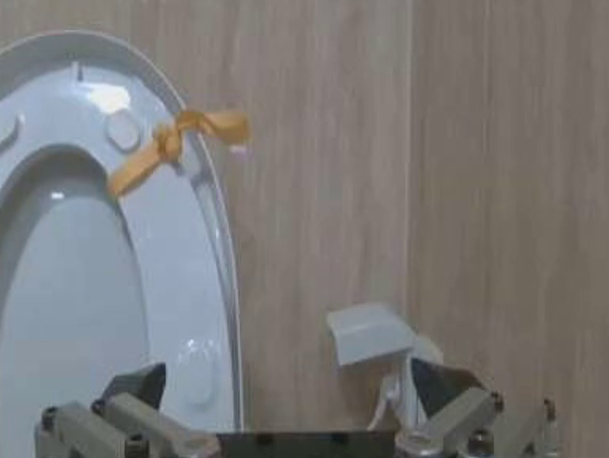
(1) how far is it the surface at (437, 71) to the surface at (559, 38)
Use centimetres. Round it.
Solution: 28 centimetres
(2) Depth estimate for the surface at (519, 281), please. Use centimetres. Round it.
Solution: 54 centimetres
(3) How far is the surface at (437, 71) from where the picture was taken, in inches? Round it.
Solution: 30 inches
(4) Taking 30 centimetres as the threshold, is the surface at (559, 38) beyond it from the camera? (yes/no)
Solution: Yes
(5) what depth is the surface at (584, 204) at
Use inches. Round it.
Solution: 18 inches
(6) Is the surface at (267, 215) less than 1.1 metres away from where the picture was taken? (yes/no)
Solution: Yes
